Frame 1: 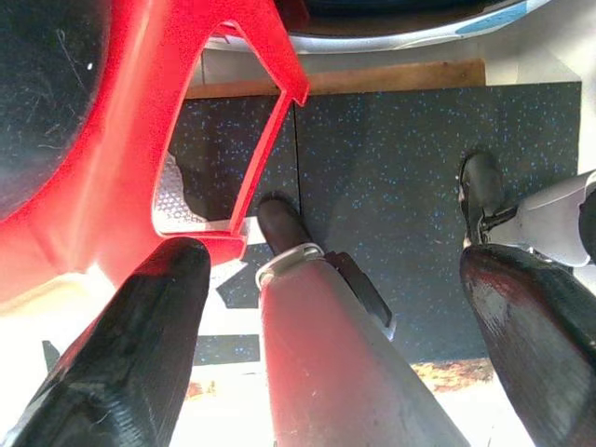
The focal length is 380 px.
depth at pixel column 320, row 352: 17.3 cm.
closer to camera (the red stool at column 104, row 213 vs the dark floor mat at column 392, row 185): The red stool.
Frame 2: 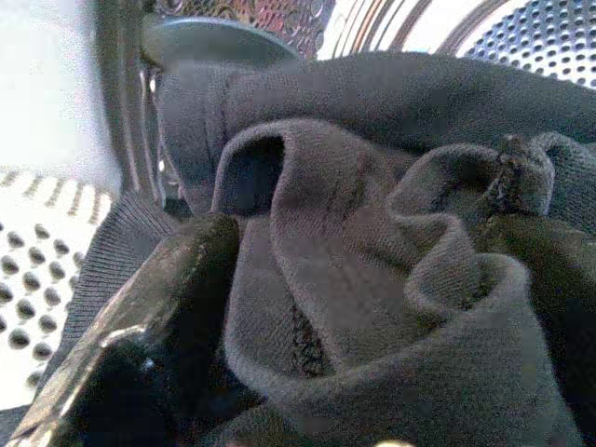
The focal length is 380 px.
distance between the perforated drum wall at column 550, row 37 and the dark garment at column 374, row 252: 49.0 cm.
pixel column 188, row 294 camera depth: 6.4 cm.
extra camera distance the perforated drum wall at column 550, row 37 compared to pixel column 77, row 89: 22.2 cm.
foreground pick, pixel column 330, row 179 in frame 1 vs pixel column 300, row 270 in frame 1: Pixel column 300, row 270 in frame 1.
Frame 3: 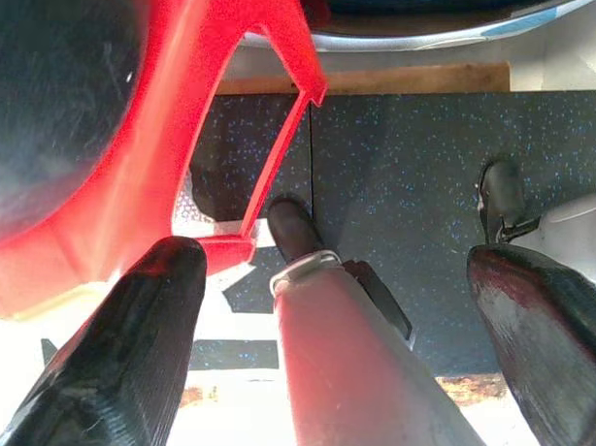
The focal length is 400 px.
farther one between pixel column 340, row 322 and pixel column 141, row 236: Pixel column 141, row 236.
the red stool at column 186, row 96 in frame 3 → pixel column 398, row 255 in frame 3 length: 51.9 cm.
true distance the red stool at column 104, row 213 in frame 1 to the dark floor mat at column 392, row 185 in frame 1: 51.2 cm.
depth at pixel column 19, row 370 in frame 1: 68.6 cm.
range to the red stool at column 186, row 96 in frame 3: 21.7 cm.
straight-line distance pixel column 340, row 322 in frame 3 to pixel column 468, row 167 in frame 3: 52.8 cm.
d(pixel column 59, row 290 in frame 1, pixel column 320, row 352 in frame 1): 15.3 cm.
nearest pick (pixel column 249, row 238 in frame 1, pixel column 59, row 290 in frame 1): Pixel column 59, row 290 in frame 1.
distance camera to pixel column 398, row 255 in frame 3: 66.4 cm.
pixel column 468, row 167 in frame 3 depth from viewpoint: 64.2 cm.
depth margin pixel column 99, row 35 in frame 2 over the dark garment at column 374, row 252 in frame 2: 13.5 cm.
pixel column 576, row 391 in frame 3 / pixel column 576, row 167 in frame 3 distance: 72.7 cm.
